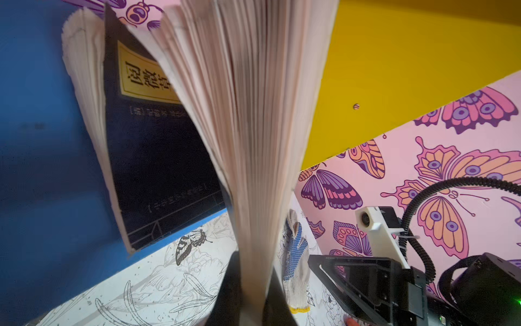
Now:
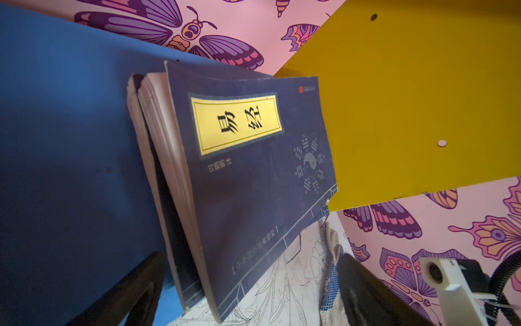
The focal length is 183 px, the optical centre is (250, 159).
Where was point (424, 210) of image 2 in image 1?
[363, 182]
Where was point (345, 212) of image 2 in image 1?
[302, 194]
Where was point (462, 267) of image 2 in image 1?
[382, 211]
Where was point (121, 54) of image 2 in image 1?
[49, 14]
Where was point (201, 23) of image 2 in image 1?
[147, 6]
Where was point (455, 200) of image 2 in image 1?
[383, 171]
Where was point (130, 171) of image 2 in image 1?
[65, 129]
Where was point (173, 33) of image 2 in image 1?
[117, 14]
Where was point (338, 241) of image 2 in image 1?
[296, 219]
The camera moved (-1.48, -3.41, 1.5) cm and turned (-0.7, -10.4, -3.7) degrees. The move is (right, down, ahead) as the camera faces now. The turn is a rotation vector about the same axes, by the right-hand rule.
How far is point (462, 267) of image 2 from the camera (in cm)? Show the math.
Same point in image 1: (382, 211)
Lens distortion: small, but non-square pixels can throw off triangulation
Depth by eye ≈ 21.1 cm
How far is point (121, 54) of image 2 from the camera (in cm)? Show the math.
Same point in image 1: (49, 14)
Lens distortion: small, but non-square pixels can throw off triangulation
Depth by eye ≈ 14.5 cm
